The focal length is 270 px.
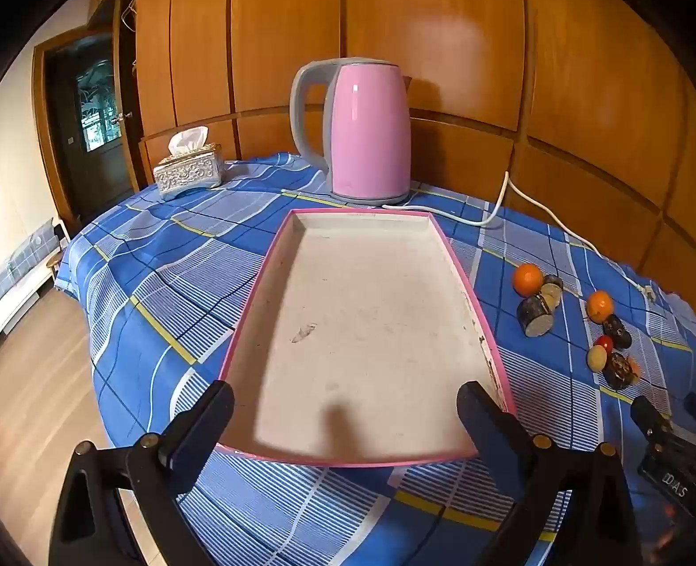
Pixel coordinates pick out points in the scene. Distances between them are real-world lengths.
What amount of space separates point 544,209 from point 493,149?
15.3cm

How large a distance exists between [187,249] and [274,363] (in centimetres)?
25.8

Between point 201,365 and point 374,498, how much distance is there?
16.5 centimetres

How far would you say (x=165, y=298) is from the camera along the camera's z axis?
257 millimetres

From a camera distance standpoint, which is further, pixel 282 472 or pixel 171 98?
pixel 171 98

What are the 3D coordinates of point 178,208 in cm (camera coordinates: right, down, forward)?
(-36.3, -16.6, 48.7)

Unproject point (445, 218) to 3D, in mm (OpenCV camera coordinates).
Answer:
(155, -105, 405)

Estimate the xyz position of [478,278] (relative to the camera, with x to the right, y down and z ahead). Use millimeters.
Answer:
(151, -7, 290)

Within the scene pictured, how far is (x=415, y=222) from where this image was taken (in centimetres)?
34.5

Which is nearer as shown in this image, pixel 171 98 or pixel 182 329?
pixel 182 329

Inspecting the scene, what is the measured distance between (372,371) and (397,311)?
0.224 ft

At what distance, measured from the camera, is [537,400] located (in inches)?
6.65

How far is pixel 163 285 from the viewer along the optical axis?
274 mm

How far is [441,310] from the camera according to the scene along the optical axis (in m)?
0.243

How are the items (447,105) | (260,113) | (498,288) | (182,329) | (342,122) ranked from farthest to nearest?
(260,113) → (447,105) → (342,122) → (498,288) → (182,329)

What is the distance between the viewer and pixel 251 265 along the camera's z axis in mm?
305

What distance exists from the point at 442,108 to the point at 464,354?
0.479 metres

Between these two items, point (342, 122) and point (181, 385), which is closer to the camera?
point (181, 385)

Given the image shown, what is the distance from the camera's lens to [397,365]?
0.197 m

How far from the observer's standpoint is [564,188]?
1.282ft

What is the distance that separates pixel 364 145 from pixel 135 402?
0.444 metres

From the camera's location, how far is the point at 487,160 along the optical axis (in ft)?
1.489

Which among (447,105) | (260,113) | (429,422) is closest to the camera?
(429,422)
